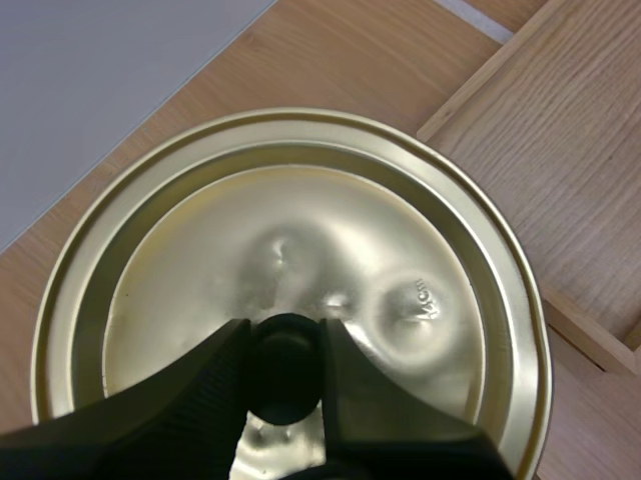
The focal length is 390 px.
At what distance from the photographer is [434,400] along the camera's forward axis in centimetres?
13.4

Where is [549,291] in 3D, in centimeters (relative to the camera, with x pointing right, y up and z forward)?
(11.0, -2.6, 19.3)

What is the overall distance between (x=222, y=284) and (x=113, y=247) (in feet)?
0.135

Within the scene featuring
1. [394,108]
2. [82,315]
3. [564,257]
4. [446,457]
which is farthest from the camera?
[394,108]

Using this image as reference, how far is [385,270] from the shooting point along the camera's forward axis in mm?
140

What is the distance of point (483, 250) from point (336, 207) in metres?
0.053

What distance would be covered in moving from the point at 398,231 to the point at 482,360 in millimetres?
54

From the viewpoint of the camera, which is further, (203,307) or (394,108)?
(394,108)

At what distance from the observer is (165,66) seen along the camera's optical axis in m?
0.270

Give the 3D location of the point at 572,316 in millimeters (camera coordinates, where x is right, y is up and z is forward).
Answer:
(120, -38, 188)

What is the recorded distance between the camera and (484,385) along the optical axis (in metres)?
0.135

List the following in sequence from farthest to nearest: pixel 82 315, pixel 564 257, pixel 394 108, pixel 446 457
1. pixel 394 108
2. pixel 564 257
3. pixel 82 315
4. pixel 446 457

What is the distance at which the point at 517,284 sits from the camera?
13.0cm

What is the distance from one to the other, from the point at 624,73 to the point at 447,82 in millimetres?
103

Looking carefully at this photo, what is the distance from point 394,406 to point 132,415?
0.043m

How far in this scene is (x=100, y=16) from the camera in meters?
0.286

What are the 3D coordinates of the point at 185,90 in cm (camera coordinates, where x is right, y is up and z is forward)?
(-9.7, 10.2, 26.4)

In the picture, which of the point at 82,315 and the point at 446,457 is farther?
the point at 82,315

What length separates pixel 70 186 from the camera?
25.5 centimetres

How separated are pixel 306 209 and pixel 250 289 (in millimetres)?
35

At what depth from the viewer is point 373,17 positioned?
0.266m

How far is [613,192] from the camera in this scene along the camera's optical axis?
0.216 meters

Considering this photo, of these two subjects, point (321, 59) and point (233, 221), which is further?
point (321, 59)
